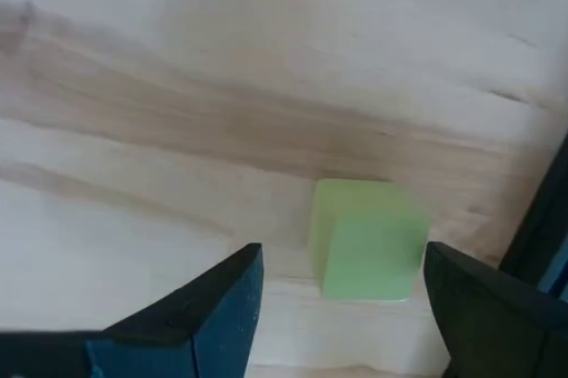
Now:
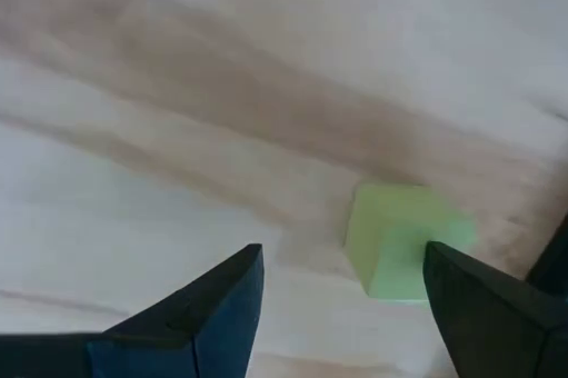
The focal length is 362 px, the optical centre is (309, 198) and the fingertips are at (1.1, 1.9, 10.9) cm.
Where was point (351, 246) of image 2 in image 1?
[313, 248]
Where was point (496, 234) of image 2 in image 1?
[458, 225]
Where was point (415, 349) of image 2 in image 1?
[393, 349]
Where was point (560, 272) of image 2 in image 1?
[530, 260]
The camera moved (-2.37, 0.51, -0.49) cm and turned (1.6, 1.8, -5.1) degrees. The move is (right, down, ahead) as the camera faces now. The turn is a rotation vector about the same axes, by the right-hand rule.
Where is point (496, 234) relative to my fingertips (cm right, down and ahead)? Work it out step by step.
In image 1: (458, 225)
Lens distortion: small
Corrected for the turn = (458, 225) rotated by (-1.6, -1.8, 5.1) degrees = (442, 247)
Disparity in x = 442 - 496 = -54 px
Pixels from centre = 442 - 309 = 133 px
Depth = (focal length * move right - pixels from centre * move ahead) / disparity = (362 * (-2.37) - 133 * (-0.49)) / (-54) = (-857.94 - (-65.17)) / (-54) = -792.77 / (-54) = 14.7 cm
Right of the camera = (x - centre x) * depth / focal length = (496 - 309) * 14.7 / 362 = 7.6 cm
Down from the camera = (y - centre y) * depth / focal length = (234 - 198) * 14.7 / 362 = 1.5 cm
From the fingertips = (right, down, depth) - fingertips = (7.6, 1.5, 14.7) - (1.1, 1.9, 10.9) = (6.5, -0.4, 3.8) cm
Would the fingertips close on that exact spot? no
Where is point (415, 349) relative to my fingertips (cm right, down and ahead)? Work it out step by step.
In image 1: (393, 349)
Lens distortion: small
Corrected for the turn = (393, 349) rotated by (-1.6, -1.8, 5.1) degrees = (368, 366)
Disparity in x = 368 - 415 = -47 px
Pixels from centre = 368 - 309 = 59 px
Depth = (focal length * move right - pixels from centre * move ahead) / disparity = (362 * (-2.37) - 59 * (-0.49)) / (-47) = (-857.94 - (-28.91)) / (-47) = -829.03 / (-47) = 17.6 cm
Right of the camera = (x - centre x) * depth / focal length = (415 - 309) * 17.6 / 362 = 5.2 cm
Down from the camera = (y - centre y) * depth / focal length = (349 - 198) * 17.6 / 362 = 7.3 cm
From the fingertips = (right, down, depth) - fingertips = (5.2, 7.3, 17.6) - (1.1, 1.9, 10.9) = (4.1, 5.4, 6.7) cm
Would the fingertips close on that exact spot? no
